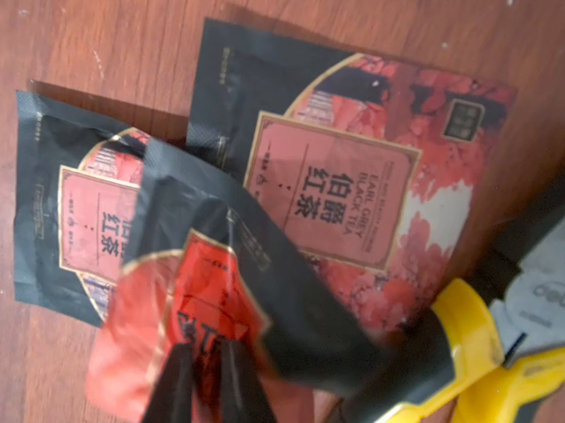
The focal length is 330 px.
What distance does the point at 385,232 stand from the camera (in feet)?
0.376

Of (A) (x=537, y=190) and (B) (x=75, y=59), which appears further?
(A) (x=537, y=190)

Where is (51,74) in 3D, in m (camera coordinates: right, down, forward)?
(-0.077, -0.043, 0.094)

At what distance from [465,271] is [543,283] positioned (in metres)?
0.019

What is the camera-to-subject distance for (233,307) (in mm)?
94

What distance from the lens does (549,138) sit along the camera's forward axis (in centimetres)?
11.0

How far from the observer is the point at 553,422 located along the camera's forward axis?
0.459 ft

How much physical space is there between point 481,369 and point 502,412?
1.6 centimetres

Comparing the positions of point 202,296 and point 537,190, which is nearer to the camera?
point 202,296

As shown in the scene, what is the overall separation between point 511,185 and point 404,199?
3.0 cm

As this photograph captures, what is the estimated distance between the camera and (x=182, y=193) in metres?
0.100

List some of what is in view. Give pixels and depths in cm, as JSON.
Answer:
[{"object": "red tea bag", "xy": [213, 274], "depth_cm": 9.5}, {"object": "yellow pliers", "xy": [518, 319], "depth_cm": 10.9}]

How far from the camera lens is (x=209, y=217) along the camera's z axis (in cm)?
10.0

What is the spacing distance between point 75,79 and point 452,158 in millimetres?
121

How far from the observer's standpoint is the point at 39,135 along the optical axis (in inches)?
3.65

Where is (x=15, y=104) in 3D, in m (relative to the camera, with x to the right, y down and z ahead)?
(-0.094, -0.035, 0.097)

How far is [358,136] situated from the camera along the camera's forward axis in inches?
4.13
